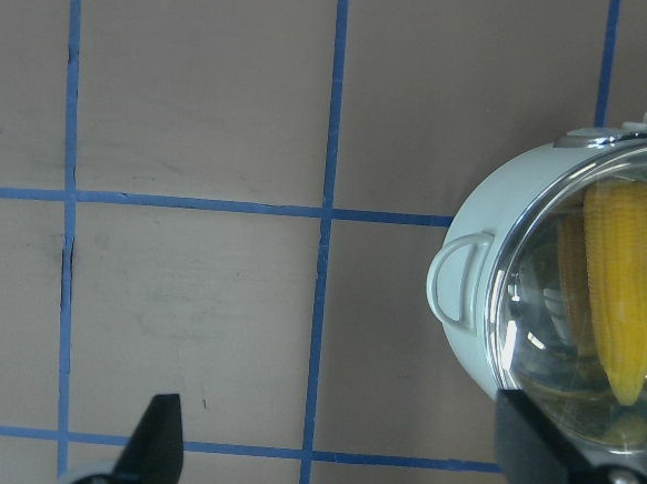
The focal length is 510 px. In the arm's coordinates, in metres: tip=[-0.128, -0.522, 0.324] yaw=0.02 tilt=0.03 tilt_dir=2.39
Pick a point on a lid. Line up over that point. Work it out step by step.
Lid: at (566, 312)
Going straight down, the gripper lands at: (315, 251)
Error right in the image ~ 0.215 m
Error up in the image ~ -0.048 m
Image right, in the arm's axes = (cos(yaw), sin(yaw)) = (cos(0.02), sin(0.02)) = (1.000, 0.020)
Image up, in the arm's axes = (-sin(yaw), cos(yaw)) = (-0.020, 1.000)
Move = error right * image right + error up * image up = 0.215 * (1.000, 0.020) + (-0.048) * (-0.020, 1.000) = (0.216, -0.044) m
Target = tip + move = (-0.128, -0.522) + (0.216, -0.044) = (0.088, -0.566) m
Distance to move = sqrt(0.216**2 + (-0.044)**2) = 0.220 m
Lined up before moving (within 0.02 m)? 0.220 >= 0.02, so no
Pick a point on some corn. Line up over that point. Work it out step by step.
Corn: at (616, 203)
Going straight down, the gripper lands at: (315, 251)
Error right in the image ~ 0.225 m
Error up in the image ~ 0.048 m
Image right, in the arm's axes = (cos(yaw), sin(yaw)) = (cos(0.02), sin(0.02)) = (1.000, 0.020)
Image up, in the arm's axes = (-sin(yaw), cos(yaw)) = (-0.020, 1.000)
Move = error right * image right + error up * image up = 0.225 * (1.000, 0.020) + 0.048 * (-0.020, 1.000) = (0.224, 0.053) m
Target = tip + move = (-0.128, -0.522) + (0.224, 0.053) = (0.096, -0.469) m
Distance to move = sqrt(0.224**2 + 0.053**2) = 0.230 m
Lined up before moving (within 0.02 m)? 0.230 >= 0.02, so no
